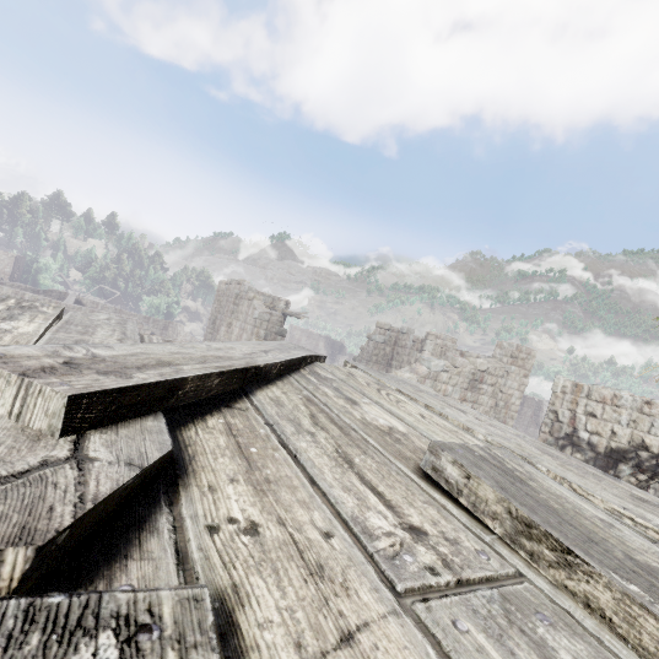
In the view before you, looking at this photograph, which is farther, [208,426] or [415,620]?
[208,426]

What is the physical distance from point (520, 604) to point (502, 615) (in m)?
0.12

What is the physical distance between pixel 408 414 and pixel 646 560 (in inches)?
72.0

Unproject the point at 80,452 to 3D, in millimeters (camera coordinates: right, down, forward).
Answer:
(-716, 356, 1079)

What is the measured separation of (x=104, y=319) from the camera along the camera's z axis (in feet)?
11.4

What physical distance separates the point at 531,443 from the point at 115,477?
307 centimetres

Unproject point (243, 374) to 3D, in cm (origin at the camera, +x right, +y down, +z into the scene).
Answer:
(-53, 29, 239)

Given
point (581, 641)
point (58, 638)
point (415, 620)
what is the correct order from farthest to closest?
point (581, 641)
point (415, 620)
point (58, 638)

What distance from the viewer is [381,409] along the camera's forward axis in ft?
10.2

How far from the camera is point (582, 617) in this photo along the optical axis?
127 cm

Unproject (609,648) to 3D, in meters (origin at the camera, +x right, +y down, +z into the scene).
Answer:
(0.83, 0.95, 1.16)

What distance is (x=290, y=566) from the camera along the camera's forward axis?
111 centimetres

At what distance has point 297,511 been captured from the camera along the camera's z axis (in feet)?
4.60

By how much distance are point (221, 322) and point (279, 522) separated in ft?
93.8

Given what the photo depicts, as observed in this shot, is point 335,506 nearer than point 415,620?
No

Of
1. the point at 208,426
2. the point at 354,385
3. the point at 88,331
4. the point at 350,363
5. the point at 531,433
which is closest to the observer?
the point at 208,426

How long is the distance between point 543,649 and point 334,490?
2.70ft

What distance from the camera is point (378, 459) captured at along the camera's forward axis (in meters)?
2.09

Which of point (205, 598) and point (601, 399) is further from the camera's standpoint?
point (601, 399)

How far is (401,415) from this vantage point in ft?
10.2

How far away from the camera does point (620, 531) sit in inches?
63.7

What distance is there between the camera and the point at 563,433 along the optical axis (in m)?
10.8

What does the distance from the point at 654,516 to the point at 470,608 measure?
70.0 inches
